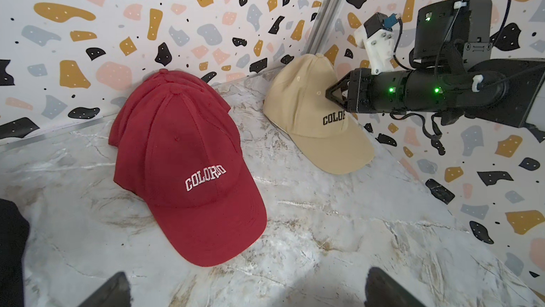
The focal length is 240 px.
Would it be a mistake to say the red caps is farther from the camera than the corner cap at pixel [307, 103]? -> yes
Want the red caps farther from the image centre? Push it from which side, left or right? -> right
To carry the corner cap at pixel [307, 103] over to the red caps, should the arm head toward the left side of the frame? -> yes
